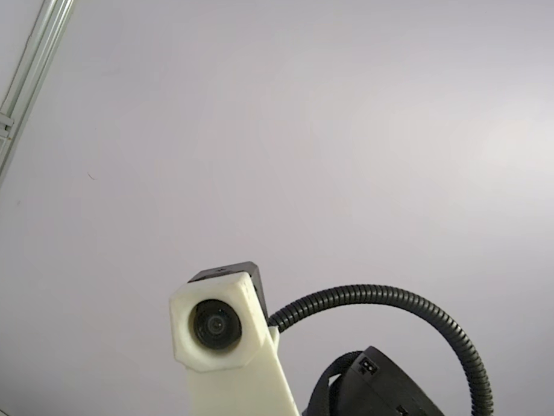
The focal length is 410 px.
point (246, 3)/point (349, 373) farther from lens	point (246, 3)
straight-line distance point (75, 239) to point (87, 257)	3.5 cm
distance camera to point (520, 38)	65.7 cm
estimated 3D distance, point (536, 253) to point (349, 373)	52.1 cm
camera range to point (99, 361)	62.0 cm
3D distance between point (520, 38) and point (99, 361)	76.7 cm
